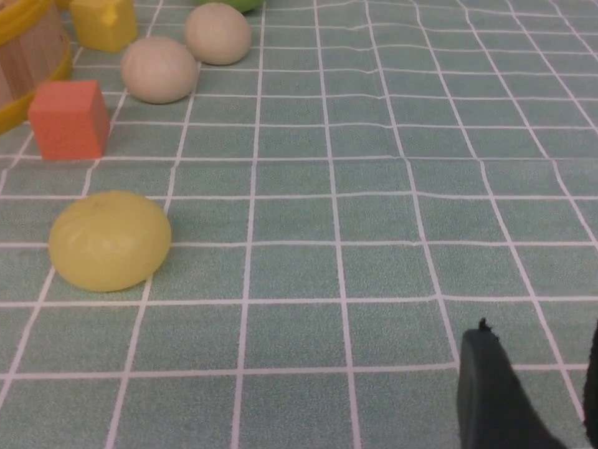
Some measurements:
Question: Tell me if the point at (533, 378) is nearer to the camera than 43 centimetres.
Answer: yes

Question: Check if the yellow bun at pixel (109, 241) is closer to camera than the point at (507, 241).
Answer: yes

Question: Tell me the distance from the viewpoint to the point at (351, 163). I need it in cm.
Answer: ~35.1 centimetres

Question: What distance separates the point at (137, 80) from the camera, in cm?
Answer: ~39.4 centimetres

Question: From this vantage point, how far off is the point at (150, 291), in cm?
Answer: ~27.6 centimetres

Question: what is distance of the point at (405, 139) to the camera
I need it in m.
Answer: ~0.372 metres

